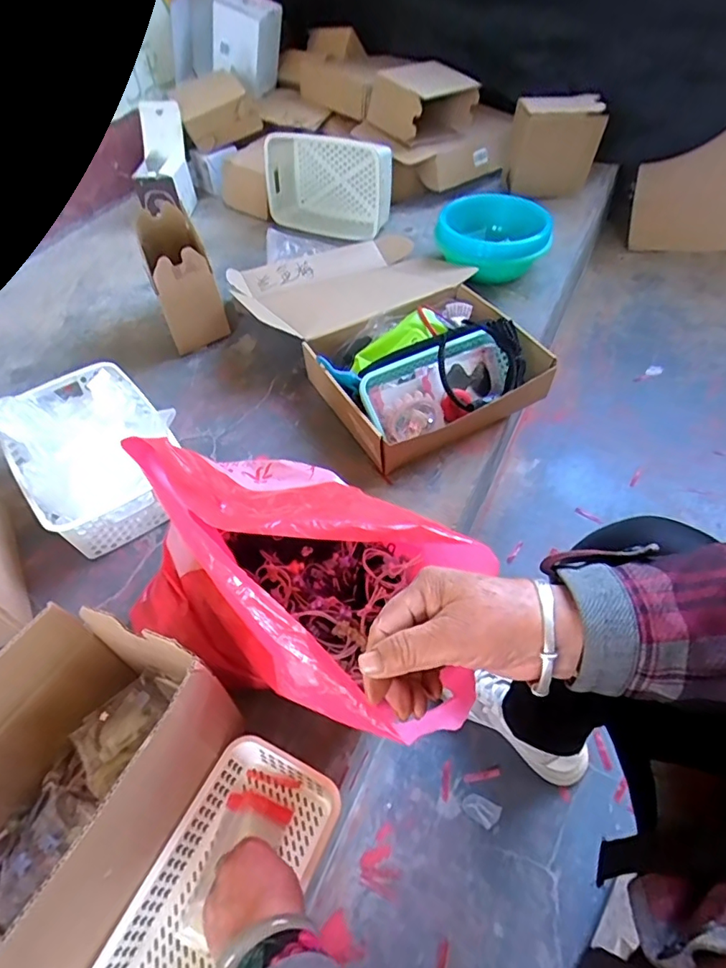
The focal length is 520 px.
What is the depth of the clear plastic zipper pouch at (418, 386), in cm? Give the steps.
Opposite edges: (366, 415), (508, 359)
True size: about 23.5 cm
Size in pixels = sqrt((508 - 366)^2 + (415 - 359)^2) = 153 px
Depth = focal length * true size / size in pixels = 520 * 23.5 / 153 = 79.9 cm
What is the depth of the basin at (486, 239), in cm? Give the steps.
Opposite edges: (434, 239), (552, 239)
True size: about 25.3 cm
Size in pixels = 552 - 434 = 118 px
Depth = focal length * true size / size in pixels = 520 * 25.3 / 118 = 111.5 cm
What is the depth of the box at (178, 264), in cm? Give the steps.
Opposite edges: (151, 193), (207, 346)
True size: about 31.5 cm
Size in pixels = sqrt((207 - 151)^2 + (346 - 193)^2) = 163 px
Depth = focal length * true size / size in pixels = 520 * 31.5 / 163 = 100.5 cm
